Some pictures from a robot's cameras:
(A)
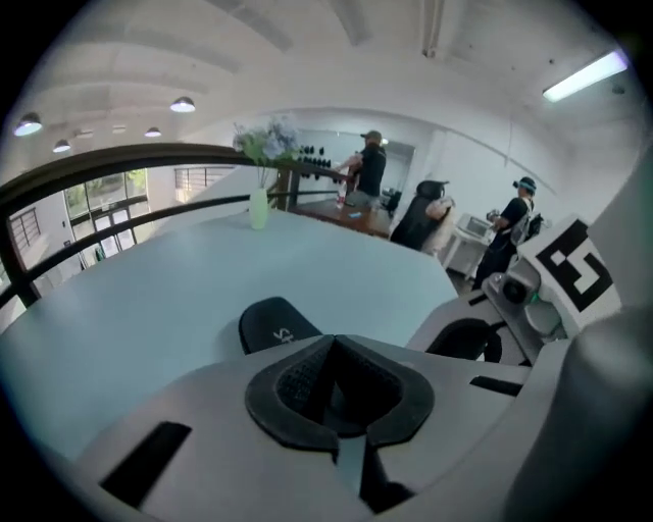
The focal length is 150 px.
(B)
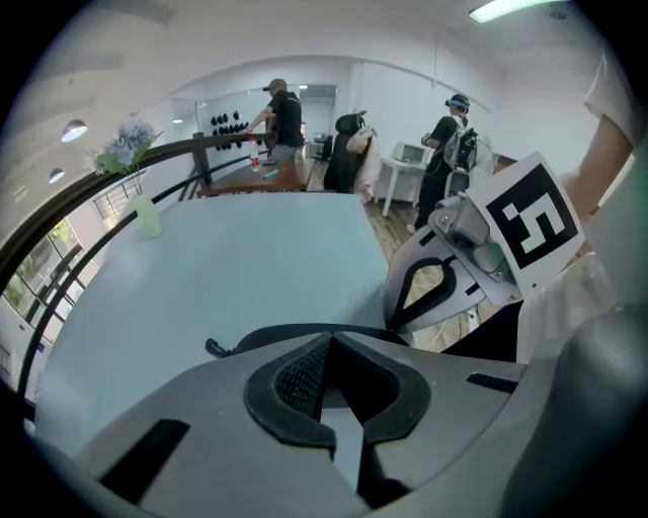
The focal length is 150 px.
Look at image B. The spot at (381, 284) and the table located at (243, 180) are 87.8 cm apart.
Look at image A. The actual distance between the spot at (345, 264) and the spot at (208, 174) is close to 537.2 cm.
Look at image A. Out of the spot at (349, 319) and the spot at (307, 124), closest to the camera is the spot at (349, 319).
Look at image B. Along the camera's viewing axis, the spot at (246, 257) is 25.0 cm out.
